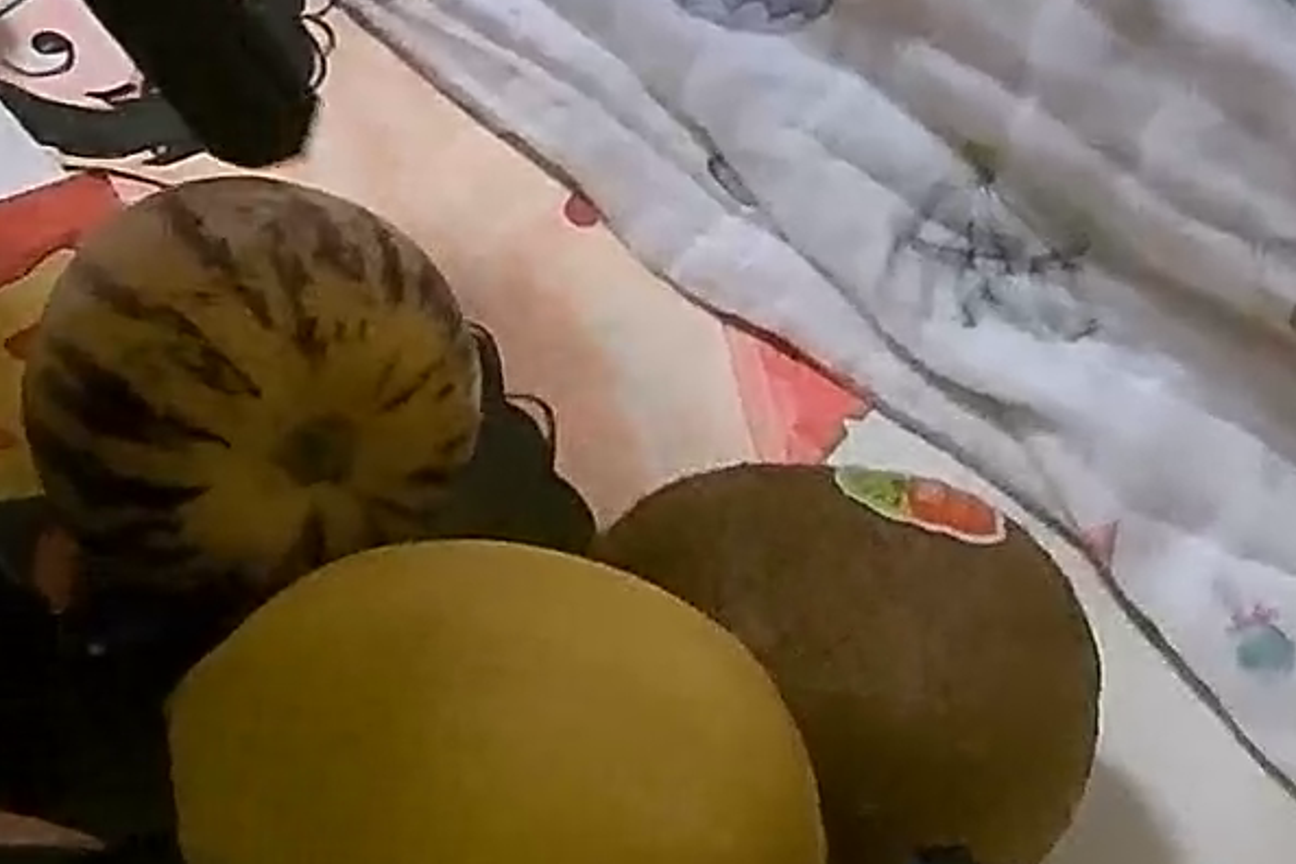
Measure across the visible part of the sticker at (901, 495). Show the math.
Real span ≈ 2.1 cm
Edge pixels: (835, 474), (1006, 528)
Apparent span = √((1006 - 835)² + (528 - 474)²) = 179 px
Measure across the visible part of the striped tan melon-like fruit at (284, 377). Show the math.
Real span ≈ 5.2 cm
Edge pixels: (39, 497), (455, 294)
Apparent span = √((455 - 39)² + (497 - 294)²) = 463 px
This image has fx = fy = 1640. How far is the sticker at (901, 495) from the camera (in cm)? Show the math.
Depth = focal length × real span / apparent span = 1640 × 2.1 / 179 = 19.2 cm
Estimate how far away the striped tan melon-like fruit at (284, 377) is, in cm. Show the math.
Depth = focal length × real span / apparent span = 1640 × 5.2 / 463 = 18.4 cm
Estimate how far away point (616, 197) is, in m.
0.279
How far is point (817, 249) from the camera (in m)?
0.267
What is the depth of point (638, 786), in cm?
13.7
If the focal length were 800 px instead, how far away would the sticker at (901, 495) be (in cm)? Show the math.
Depth = focal length × real span / apparent span = 800 × 2.1 / 179 = 9.4 cm
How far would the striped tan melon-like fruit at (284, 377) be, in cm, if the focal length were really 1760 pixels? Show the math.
Depth = focal length × real span / apparent span = 1760 × 5.2 / 463 = 19.8 cm
